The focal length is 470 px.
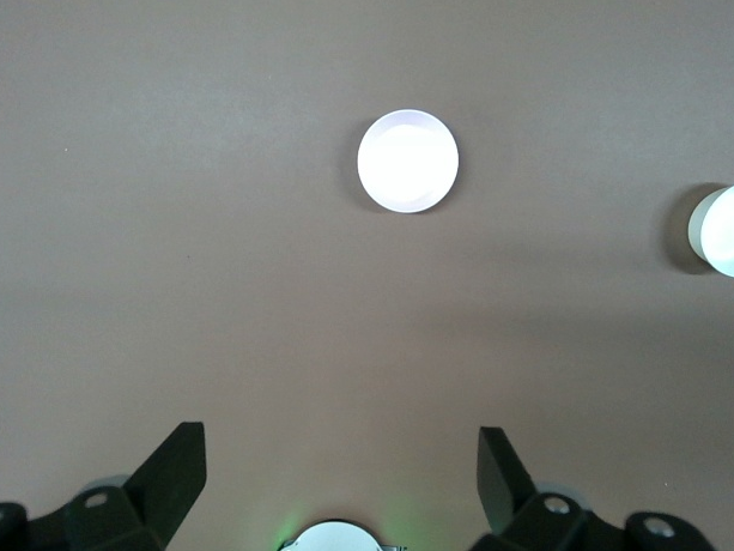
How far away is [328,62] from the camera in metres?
0.58

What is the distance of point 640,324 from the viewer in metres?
0.62

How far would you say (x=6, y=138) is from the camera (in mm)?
615

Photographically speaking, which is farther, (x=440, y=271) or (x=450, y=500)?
(x=450, y=500)

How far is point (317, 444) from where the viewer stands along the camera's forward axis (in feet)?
2.24

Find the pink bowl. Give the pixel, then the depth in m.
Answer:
[408,161], 0.587 m

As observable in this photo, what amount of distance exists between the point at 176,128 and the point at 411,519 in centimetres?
65.0

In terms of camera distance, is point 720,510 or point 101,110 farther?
point 720,510

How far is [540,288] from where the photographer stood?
618 millimetres

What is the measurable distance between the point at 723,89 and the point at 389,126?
410mm

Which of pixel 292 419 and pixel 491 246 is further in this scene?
pixel 292 419

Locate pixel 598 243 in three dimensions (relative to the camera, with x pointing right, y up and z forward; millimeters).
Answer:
(303, 42, 603)

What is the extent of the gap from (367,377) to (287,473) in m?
0.20

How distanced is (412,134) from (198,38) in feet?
0.96

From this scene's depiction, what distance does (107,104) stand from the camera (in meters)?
0.60

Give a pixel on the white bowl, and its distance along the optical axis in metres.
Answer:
(726, 228), 0.573 metres

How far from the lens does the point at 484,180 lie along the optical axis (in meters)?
0.60

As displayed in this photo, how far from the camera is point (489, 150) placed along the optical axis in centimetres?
58.9

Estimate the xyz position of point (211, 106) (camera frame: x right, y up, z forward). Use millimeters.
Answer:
(-199, 217, 594)
